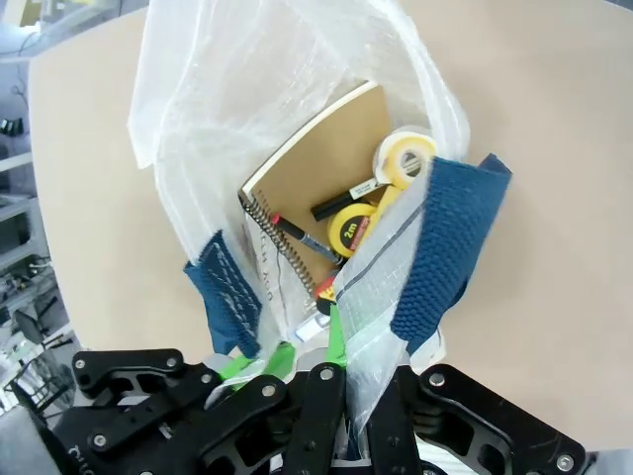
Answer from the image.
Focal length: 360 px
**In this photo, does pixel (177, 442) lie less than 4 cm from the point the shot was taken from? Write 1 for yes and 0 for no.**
0

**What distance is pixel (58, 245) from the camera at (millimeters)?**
I'd say 543 mm.

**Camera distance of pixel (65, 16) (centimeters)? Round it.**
That's 127 cm.

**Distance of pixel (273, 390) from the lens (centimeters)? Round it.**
About 10 cm from the camera.

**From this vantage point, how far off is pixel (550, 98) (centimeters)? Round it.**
About 28 cm from the camera.

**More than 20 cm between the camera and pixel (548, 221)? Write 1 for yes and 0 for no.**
1

